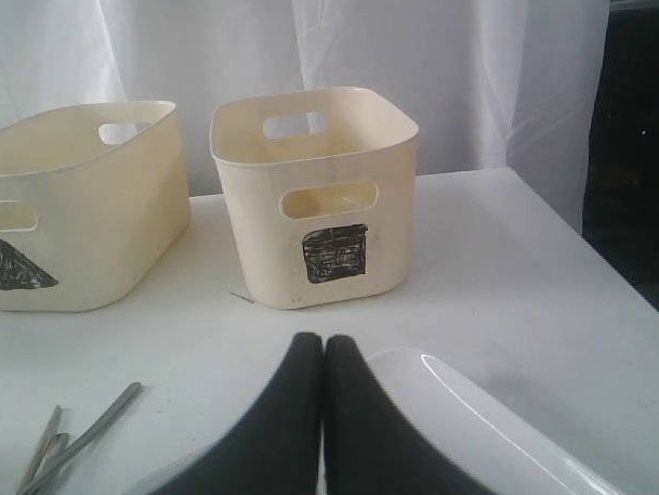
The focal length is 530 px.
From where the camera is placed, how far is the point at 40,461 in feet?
1.186

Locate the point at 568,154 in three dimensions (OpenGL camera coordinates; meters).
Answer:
(0.342, 0.134, -0.769)

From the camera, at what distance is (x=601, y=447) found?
32.8 cm

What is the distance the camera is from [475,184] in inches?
27.52

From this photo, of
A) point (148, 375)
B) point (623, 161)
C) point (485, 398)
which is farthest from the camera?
point (623, 161)

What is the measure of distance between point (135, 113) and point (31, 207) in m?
0.240

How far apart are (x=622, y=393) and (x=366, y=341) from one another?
0.182 meters

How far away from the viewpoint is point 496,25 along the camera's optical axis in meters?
0.682

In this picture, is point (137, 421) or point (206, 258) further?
point (206, 258)

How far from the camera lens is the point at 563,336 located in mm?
420

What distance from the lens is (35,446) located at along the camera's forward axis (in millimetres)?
376

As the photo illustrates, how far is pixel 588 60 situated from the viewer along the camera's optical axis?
2.292ft

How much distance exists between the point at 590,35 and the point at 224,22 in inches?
18.50

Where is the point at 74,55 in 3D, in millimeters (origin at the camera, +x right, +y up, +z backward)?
(-342, 256, -707)

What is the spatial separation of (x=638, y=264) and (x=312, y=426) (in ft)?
4.416

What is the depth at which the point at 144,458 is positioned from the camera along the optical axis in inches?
14.03

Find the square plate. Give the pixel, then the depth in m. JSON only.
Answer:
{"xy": [465, 413], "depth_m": 0.359}

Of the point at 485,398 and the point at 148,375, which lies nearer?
the point at 485,398
